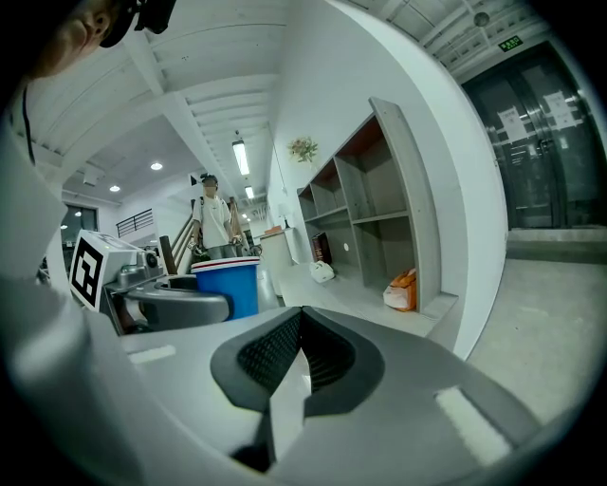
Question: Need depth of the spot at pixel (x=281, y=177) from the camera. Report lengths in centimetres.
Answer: 206.4

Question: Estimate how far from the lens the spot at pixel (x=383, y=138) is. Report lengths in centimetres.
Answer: 41.5

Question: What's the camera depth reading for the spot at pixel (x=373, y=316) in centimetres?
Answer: 38.0

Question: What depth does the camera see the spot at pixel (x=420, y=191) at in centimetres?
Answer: 30.7

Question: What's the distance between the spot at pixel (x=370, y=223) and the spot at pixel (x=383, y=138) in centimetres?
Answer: 33.7

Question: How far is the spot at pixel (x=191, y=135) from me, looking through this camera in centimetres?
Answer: 144.8

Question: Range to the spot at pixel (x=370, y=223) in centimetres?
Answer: 56.8

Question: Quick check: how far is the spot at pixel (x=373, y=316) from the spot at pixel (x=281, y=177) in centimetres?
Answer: 213.2

